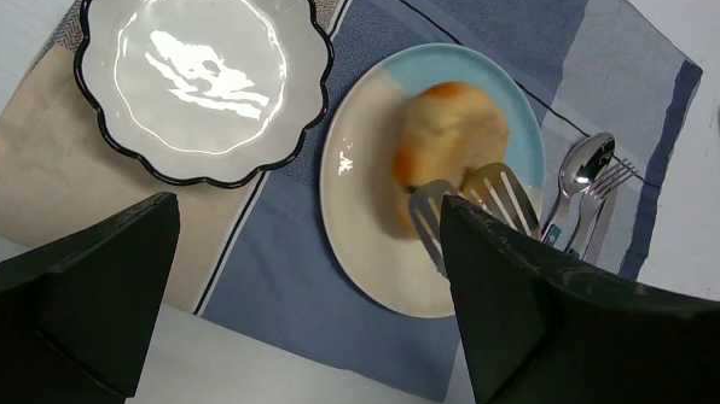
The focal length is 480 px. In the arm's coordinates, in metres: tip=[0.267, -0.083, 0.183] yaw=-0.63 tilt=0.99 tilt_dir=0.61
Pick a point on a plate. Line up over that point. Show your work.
Plate: pixel (205, 53)
Spot straight below the gripper: (213, 187)
Offset right in the image ~ 0.001 m
Offset up in the image ~ 0.081 m
Image right, in the arm's axes = (cos(yaw), sin(yaw)) = (cos(-0.63), sin(-0.63)) = (0.808, -0.589)
Image up, in the arm's axes = (-sin(yaw), cos(yaw)) = (0.589, 0.808)
Move = offset right * image right + offset up * image up = 0.001 * (0.808, -0.589) + 0.081 * (0.589, 0.808) = (0.049, 0.065) m
Goal = tip + move = (0.267, -0.083) + (0.049, 0.065) = (0.316, -0.018) m
Length of the move = sqrt(0.049**2 + 0.065**2) = 0.081 m
Lined up already (within 0.02 m)? 0.081 >= 0.02, so no
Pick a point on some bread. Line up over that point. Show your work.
Bread: pixel (456, 128)
Spot straight below the gripper: (213, 187)
Offset right in the image ~ 0.142 m
Offset up in the image ~ 0.036 m
Image right, in the arm's axes = (cos(yaw), sin(yaw)) = (cos(-0.63), sin(-0.63)) = (0.808, -0.589)
Image up, in the arm's axes = (-sin(yaw), cos(yaw)) = (0.589, 0.808)
Move = offset right * image right + offset up * image up = 0.142 * (0.808, -0.589) + 0.036 * (0.589, 0.808) = (0.136, -0.055) m
Goal = tip + move = (0.267, -0.083) + (0.136, -0.055) = (0.403, -0.138) m
Length of the move = sqrt(0.136**2 + (-0.055)**2) = 0.147 m
Lined up already (within 0.02 m)? 0.147 >= 0.02, so no
